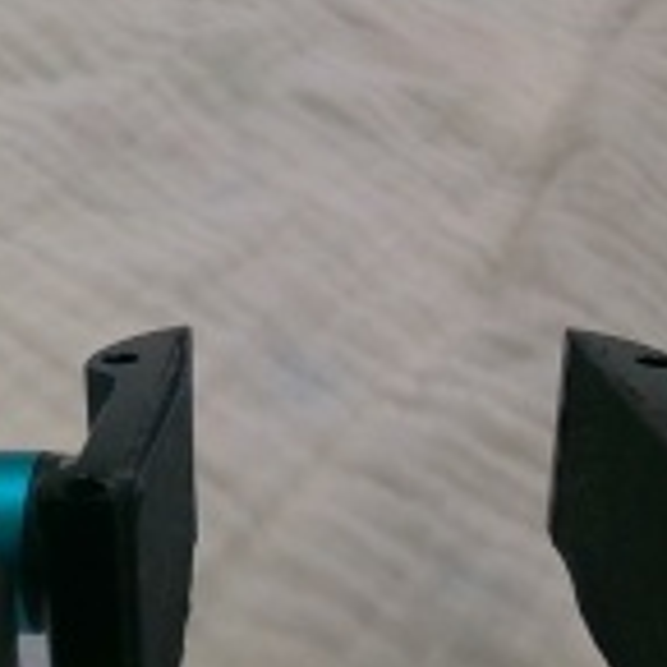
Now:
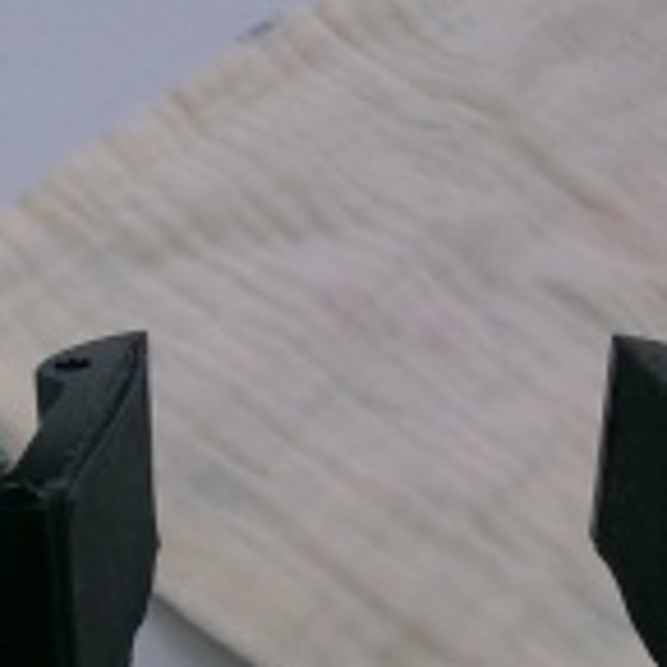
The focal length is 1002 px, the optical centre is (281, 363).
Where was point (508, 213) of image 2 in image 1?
[264, 38]
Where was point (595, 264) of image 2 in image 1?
[348, 75]
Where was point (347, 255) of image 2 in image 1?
[93, 82]
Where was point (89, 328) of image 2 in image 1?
out of view
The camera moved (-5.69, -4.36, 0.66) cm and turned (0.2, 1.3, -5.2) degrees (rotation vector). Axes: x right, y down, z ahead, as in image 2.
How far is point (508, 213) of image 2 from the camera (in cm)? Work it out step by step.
In image 1: (264, 38)
Lens distortion: small
Without the rotation = (264, 38) rotated by (-0.2, -1.3, 5.2) degrees = (271, 41)
Disparity in x = 271 − 508 = -237 px
Pixels from centre = 271 − 281 = -10 px
Depth = (focal length × move right − pixels from centre × move ahead) / disparity = (1002 × (-5.69) − (-10) × 0.66) / (-237) = (-5701.38 − (-6.6)) / (-237) = -5694.78 / (-237) = 24.0 cm
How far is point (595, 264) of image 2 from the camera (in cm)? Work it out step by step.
In image 1: (348, 75)
Lens distortion: small
Without the rotation = (348, 75) rotated by (-0.2, -1.3, 5.2) degrees = (351, 85)
Disparity in x = 351 − 595 = -244 px
Pixels from centre = 351 − 281 = 70 px
Depth = (focal length × move right − pixels from centre × move ahead) / disparity = (1002 × (-5.69) − 70 × 0.66) / (-244) = (-5701.38 − 46.2) / (-244) = -5747.58 / (-244) = 23.6 cm
